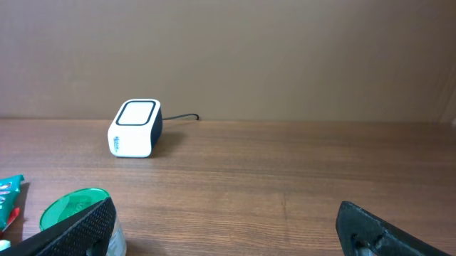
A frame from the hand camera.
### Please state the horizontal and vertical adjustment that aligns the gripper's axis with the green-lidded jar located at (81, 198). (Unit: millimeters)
The in-plane displacement from the gripper axis to the green-lidded jar located at (81, 198) amounts to 158 millimeters left and 104 millimeters down.

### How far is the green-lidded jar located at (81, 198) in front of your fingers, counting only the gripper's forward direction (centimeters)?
Roughly 12.2 centimeters.

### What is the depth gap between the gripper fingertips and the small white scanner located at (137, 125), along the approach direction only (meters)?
Estimated 0.357 meters.

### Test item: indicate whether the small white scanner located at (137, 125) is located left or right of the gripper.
For the small white scanner located at (137, 125), it's left.

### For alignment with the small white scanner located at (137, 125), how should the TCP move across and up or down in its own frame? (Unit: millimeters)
The alignment correction needed for the small white scanner located at (137, 125) in the gripper's frame is 184 millimeters left and 121 millimeters down.

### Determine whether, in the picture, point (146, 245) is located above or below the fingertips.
In the picture, point (146, 245) is below the fingertips.

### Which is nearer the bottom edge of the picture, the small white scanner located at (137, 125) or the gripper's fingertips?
The gripper's fingertips are nearer the bottom of the picture than the small white scanner located at (137, 125).

